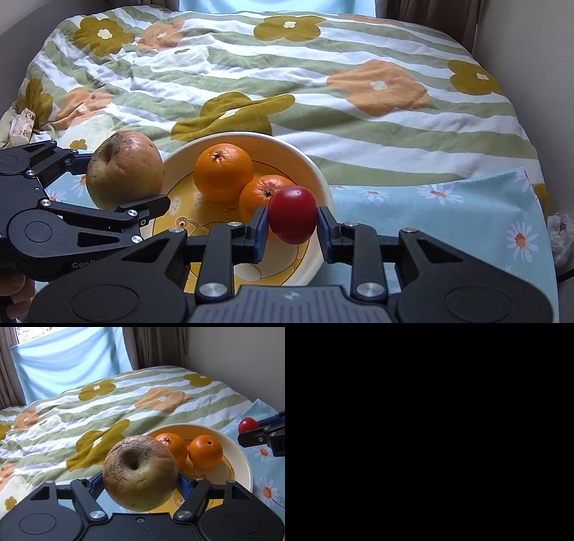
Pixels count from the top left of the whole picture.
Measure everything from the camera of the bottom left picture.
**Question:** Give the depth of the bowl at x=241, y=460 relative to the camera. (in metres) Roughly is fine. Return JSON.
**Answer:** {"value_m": 0.20}

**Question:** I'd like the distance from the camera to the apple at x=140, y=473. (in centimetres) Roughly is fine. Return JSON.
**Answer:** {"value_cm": 11}

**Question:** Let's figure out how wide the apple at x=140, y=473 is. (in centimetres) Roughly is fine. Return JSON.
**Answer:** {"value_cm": 6}

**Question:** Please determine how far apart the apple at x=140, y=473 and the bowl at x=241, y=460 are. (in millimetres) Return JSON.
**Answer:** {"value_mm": 186}

